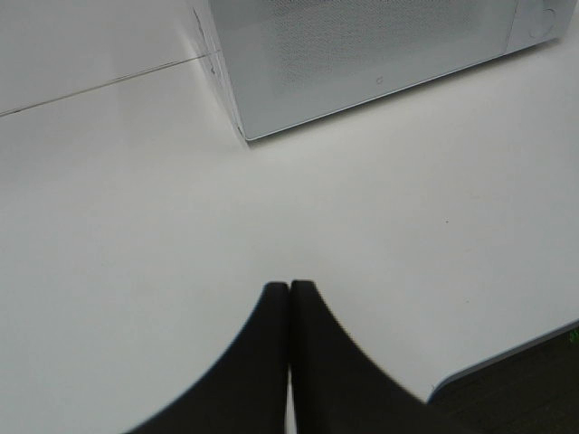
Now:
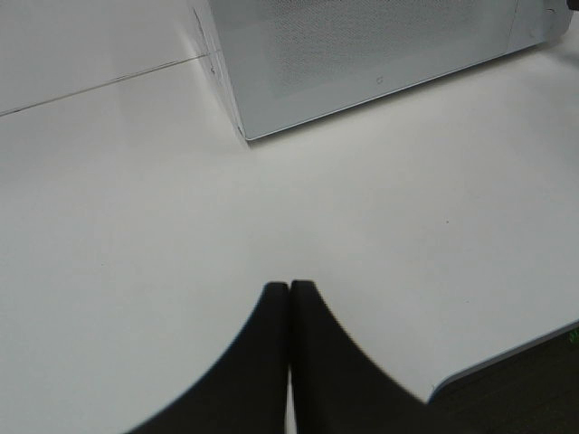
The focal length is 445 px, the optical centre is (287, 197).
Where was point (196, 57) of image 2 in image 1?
[196, 57]
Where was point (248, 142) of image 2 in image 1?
[248, 142]
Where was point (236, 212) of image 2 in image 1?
[236, 212]
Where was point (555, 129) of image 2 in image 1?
[555, 129]
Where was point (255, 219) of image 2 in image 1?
[255, 219]
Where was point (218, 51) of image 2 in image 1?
[218, 51]
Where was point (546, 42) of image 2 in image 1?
[546, 42]
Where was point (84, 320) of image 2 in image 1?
[84, 320]
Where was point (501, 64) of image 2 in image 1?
[501, 64]
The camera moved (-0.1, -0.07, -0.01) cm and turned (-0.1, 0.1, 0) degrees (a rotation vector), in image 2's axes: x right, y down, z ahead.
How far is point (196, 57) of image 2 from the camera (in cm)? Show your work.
Match in image 1: (196, 57)
Lens distortion: small
Without the rotation = (196, 57) rotated by (0.1, -0.1, 0) degrees = (195, 56)
Disparity in x = 195 − 196 = -1 px, too small to triangulate
Estimated depth ≈ 68.7 cm
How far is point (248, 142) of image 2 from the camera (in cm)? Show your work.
Match in image 1: (248, 142)
Lens distortion: small
Without the rotation = (248, 142) rotated by (0.1, -0.1, 0) degrees = (247, 141)
Disparity in x = 247 − 248 = -1 px, too small to triangulate
Estimated depth ≈ 54.1 cm
